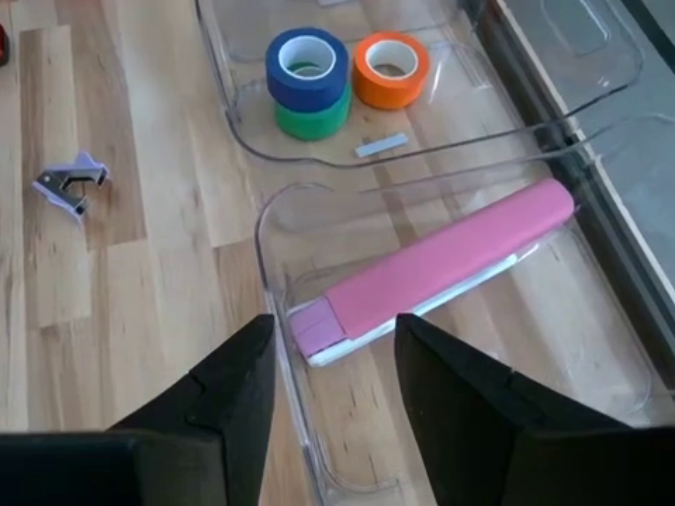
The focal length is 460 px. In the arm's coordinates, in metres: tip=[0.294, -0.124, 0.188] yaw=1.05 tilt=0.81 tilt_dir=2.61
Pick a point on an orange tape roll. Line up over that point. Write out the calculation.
Orange tape roll: at (388, 51)
Going straight down, the gripper lands at: (311, 419)
Offset right in the picture ≈ 0.065 m
Offset up in the picture ≈ 0.287 m
Picture right, in the arm's axes = (cos(yaw), sin(yaw)) = (cos(1.05), sin(1.05)) = (0.498, 0.867)
Picture up, in the arm's axes = (-sin(yaw), cos(yaw)) = (-0.867, 0.498)
Move = offset right × picture right + offset up × picture up = 0.065 × (0.498, 0.867) + 0.287 × (-0.867, 0.498) = (-0.216, 0.199) m
Goal = tip + move = (0.294, -0.124) + (-0.216, 0.199) = (0.078, 0.075) m
Distance to move = √((-0.216)² + 0.199²) = 0.294 m
Lined up before the move (within 0.02 m)? 0.294 ≥ 0.02, so no
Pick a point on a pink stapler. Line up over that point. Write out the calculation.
Pink stapler: at (432, 271)
Going straight down, the gripper lands at: (311, 419)
Offset right in the picture ≈ 0.065 m
Offset up in the picture ≈ 0.070 m
Picture right, in the arm's axes = (cos(yaw), sin(yaw)) = (cos(1.05), sin(1.05)) = (0.498, 0.867)
Picture up, in the arm's axes = (-sin(yaw), cos(yaw)) = (-0.867, 0.498)
Move = offset right × picture right + offset up × picture up = 0.065 × (0.498, 0.867) + 0.070 × (-0.867, 0.498) = (-0.028, 0.091) m
Goal = tip + move = (0.294, -0.124) + (-0.028, 0.091) = (0.266, -0.033) m
Distance to move = √((-0.028)² + 0.091²) = 0.095 m
Lined up before the move (within 0.02 m)? 0.095 ≥ 0.02, so no
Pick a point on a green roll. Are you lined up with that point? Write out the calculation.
Green roll: at (304, 125)
Going straight down, the gripper lands at: (311, 419)
Offset right in the picture ≈ -0.005 m
Offset up in the picture ≈ 0.213 m
Picture right, in the arm's axes = (cos(yaw), sin(yaw)) = (cos(1.05), sin(1.05)) = (0.498, 0.867)
Picture up, in the arm's axes = (-sin(yaw), cos(yaw)) = (-0.867, 0.498)
Move = offset right × picture right + offset up × picture up = -0.005 × (0.498, 0.867) + 0.213 × (-0.867, 0.498) = (-0.187, 0.102) m
Goal = tip + move = (0.294, -0.124) + (-0.187, 0.102) = (0.107, -0.022) m
Distance to move = √((-0.187)² + 0.102²) = 0.213 m
Lined up (within 0.02 m)? 0.213 ≥ 0.02, so no
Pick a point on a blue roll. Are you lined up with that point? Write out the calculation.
Blue roll: at (304, 48)
Going straight down, the gripper lands at: (311, 419)
Offset right in the picture ≈ -0.006 m
Offset up in the picture ≈ 0.259 m
Picture right, in the arm's axes = (cos(yaw), sin(yaw)) = (cos(1.05), sin(1.05)) = (0.498, 0.867)
Picture up, in the arm's axes = (-sin(yaw), cos(yaw)) = (-0.867, 0.498)
Move = offset right × picture right + offset up × picture up = -0.006 × (0.498, 0.867) + 0.259 × (-0.867, 0.498) = (-0.228, 0.124) m
Goal = tip + move = (0.294, -0.124) + (-0.228, 0.124) = (0.066, 0.000) m
Distance to move = √((-0.228)² + 0.124²) = 0.260 m
Lined up (within 0.02 m)? 0.260 ≥ 0.02, so no
